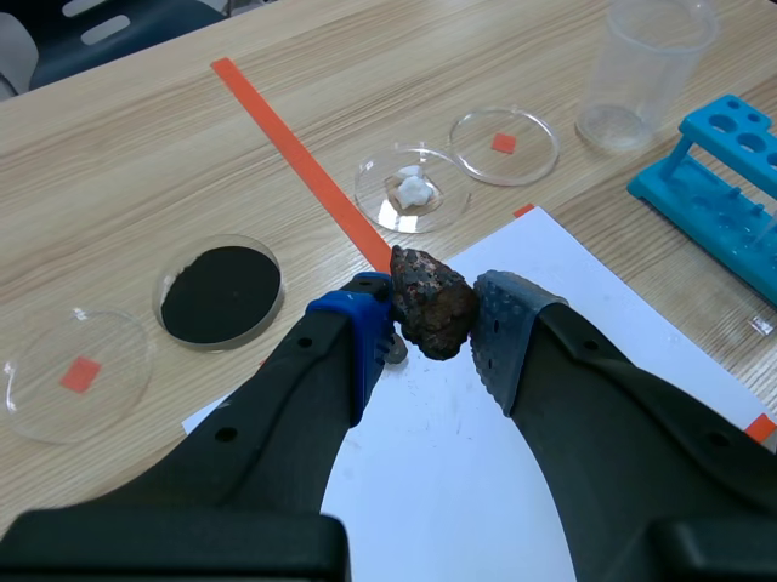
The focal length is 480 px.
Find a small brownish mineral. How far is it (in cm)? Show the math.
Position in the image: (435, 303)
Endpoints: (392, 283), (469, 331)
Size in pixels = √((469 - 392)² + (331 - 283)²) = 91 px
Actual size ≈ 2.5 cm
Distance from the camera = focal length · actual size / size in pixels = 480 · 2.5 / 91 = 13.2 cm
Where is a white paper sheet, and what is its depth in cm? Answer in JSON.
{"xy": [438, 494], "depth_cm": 26.5}
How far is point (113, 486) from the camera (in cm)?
26.7
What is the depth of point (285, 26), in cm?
49.9
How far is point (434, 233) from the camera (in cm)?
35.8
